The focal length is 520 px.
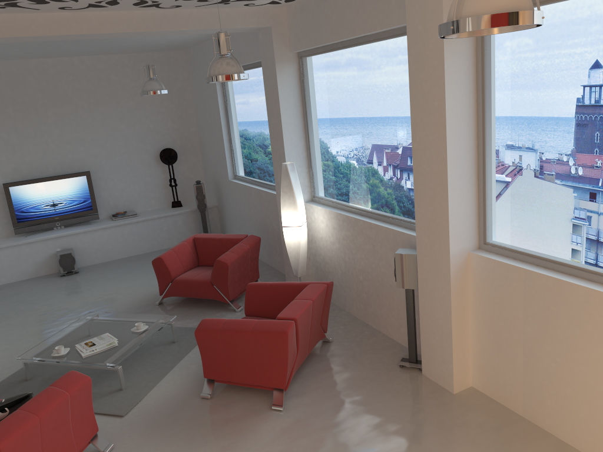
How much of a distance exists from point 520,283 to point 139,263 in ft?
22.0

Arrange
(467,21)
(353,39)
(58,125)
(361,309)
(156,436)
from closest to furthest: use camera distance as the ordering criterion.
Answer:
(467,21) → (156,436) → (353,39) → (361,309) → (58,125)

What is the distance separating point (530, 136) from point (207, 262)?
4.72 meters

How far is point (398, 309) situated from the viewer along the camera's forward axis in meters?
5.18

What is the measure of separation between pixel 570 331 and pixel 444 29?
94.2 inches

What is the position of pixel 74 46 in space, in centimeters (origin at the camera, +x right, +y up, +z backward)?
(-328, 260, -754)

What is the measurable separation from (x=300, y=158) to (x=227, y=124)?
2.83m

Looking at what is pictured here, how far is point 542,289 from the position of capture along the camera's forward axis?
11.7ft

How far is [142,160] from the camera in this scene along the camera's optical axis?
9.74 m

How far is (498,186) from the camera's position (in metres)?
3.90

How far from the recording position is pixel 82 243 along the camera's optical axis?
8.93m

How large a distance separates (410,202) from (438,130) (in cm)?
111

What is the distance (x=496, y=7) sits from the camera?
185cm

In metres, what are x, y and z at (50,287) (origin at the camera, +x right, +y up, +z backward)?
(-3.88, -0.95, -8.10)

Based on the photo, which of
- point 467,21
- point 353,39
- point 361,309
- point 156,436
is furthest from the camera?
point 361,309

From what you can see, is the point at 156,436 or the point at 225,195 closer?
the point at 156,436

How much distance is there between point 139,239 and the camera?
369 inches

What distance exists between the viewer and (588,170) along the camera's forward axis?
3.24 m

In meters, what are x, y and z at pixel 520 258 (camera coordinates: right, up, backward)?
(1.60, -0.24, -3.82)

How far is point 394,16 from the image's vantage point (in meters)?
4.36

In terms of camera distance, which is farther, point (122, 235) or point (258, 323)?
point (122, 235)

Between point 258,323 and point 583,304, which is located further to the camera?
point 258,323

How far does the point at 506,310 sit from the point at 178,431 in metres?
2.74
